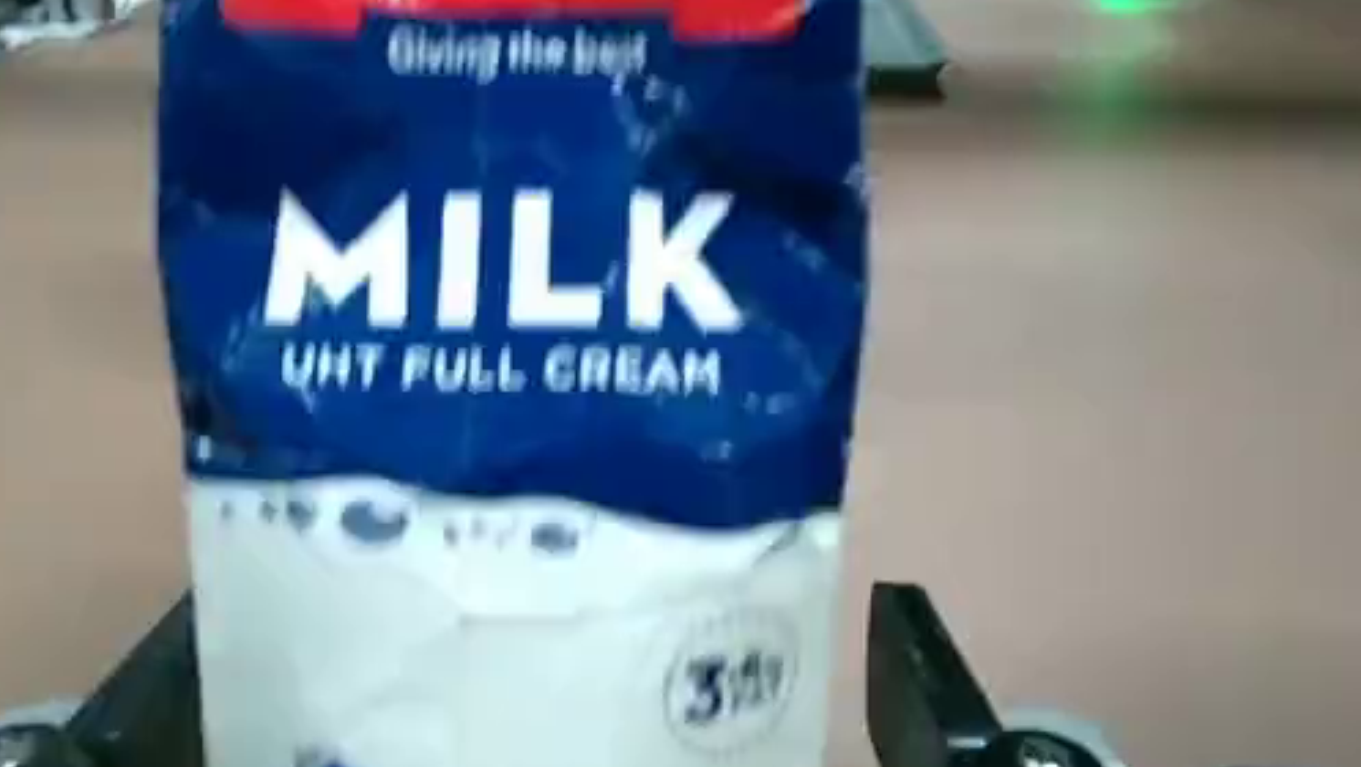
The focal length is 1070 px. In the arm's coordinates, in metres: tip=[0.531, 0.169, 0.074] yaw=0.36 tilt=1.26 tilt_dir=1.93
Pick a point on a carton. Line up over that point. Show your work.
Carton: pixel (513, 209)
Going straight down, the gripper lands: below the image
Offset right in the image ≈ 0.000 m
Offset up in the image ≈ -0.030 m (measured in the arm's xy plane; from this camera angle, the point appears above the landing spot)
Image right, in the arm's axes = (cos(yaw), sin(yaw)) = (cos(0.36), sin(0.36)) = (0.936, 0.352)
Image up, in the arm's axes = (-sin(yaw), cos(yaw)) = (-0.352, 0.936)
Move = offset right · image right + offset up · image up = 0.000 · (0.936, 0.352) + (-0.030) · (-0.352, 0.936) = (0.011, -0.028) m
Goal = tip + move = (0.531, 0.169) + (0.011, -0.028) = (0.542, 0.141) m
Length of the move = √(0.011² + (-0.028)²) = 0.030 m
Lined up before moving (within 0.02 m)? 0.030 ≥ 0.02, so no
